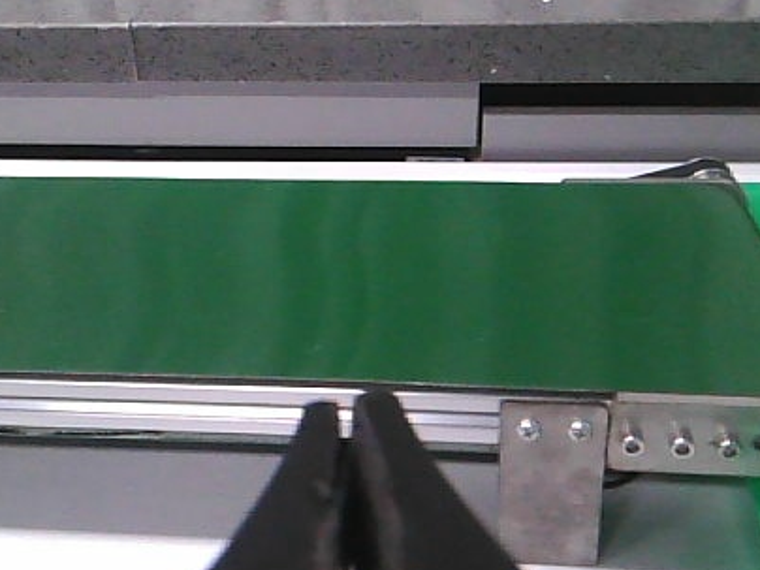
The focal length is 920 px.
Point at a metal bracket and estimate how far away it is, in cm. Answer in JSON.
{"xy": [550, 439], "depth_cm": 29.4}
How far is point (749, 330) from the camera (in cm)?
31.5
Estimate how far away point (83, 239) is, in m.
0.39
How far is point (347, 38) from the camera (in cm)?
57.1
